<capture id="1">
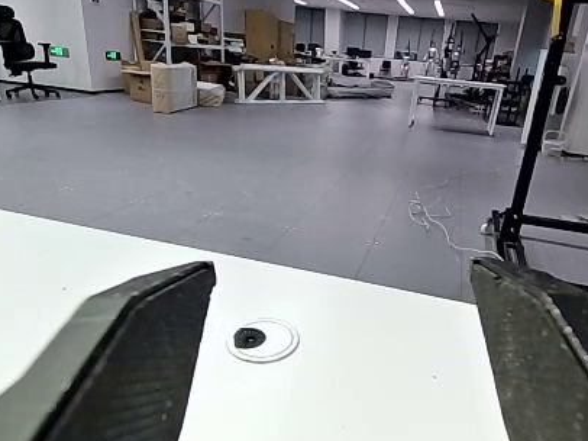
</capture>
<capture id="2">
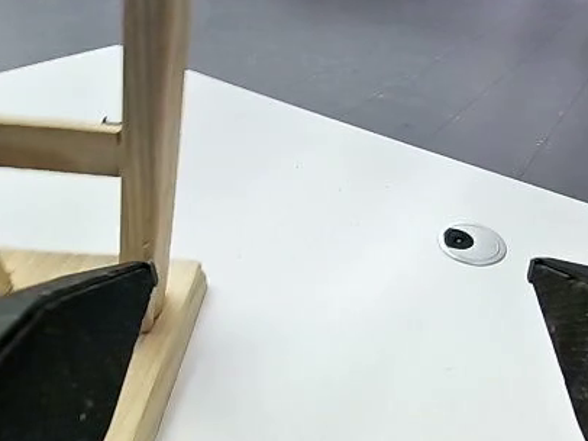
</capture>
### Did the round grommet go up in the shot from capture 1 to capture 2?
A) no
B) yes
B

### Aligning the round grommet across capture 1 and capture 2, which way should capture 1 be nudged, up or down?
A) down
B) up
B

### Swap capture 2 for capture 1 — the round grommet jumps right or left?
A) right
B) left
B

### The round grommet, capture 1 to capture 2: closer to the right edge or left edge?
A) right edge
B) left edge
A

